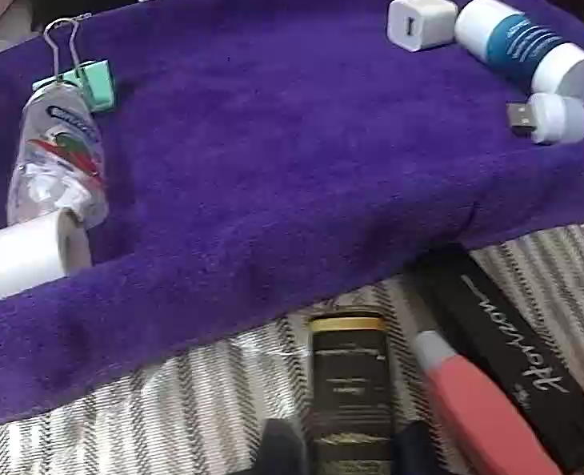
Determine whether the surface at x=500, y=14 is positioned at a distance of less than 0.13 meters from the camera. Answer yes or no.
no
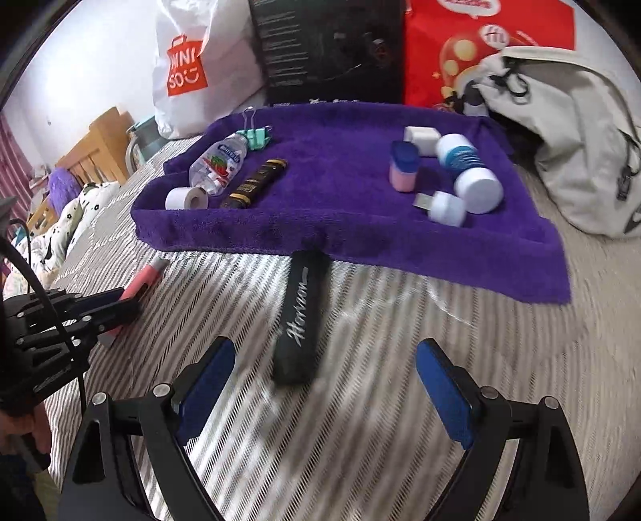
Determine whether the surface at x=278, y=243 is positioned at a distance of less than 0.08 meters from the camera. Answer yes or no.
no
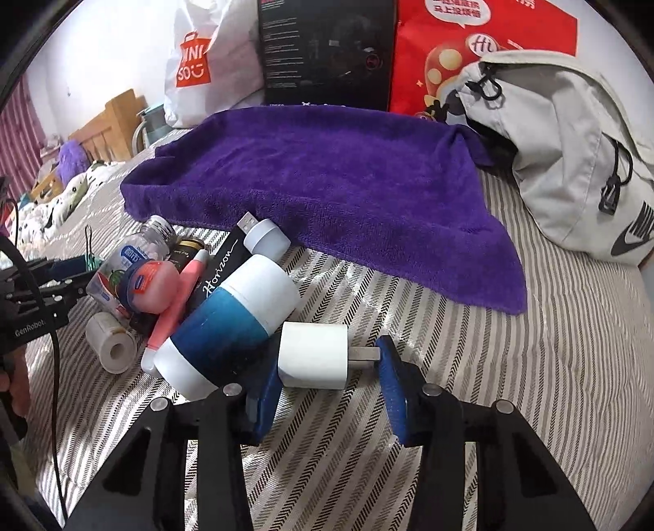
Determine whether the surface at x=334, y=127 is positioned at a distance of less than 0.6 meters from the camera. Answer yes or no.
yes
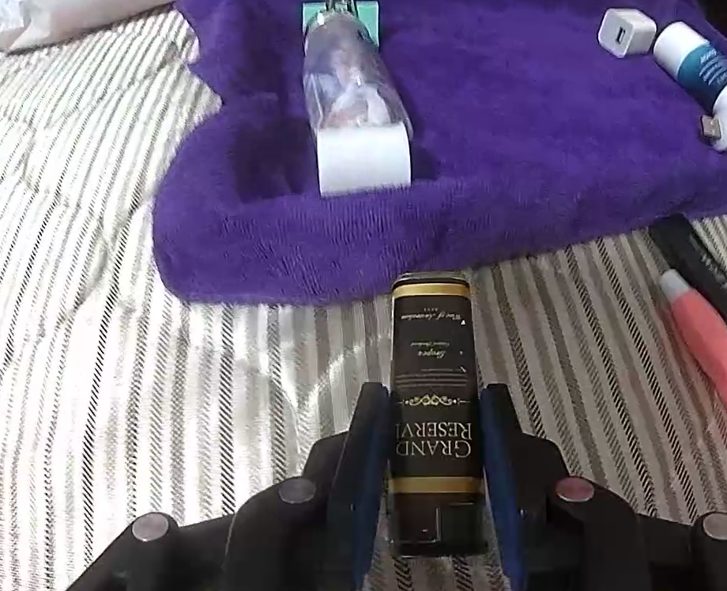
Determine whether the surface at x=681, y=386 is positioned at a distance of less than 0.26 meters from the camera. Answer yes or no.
yes
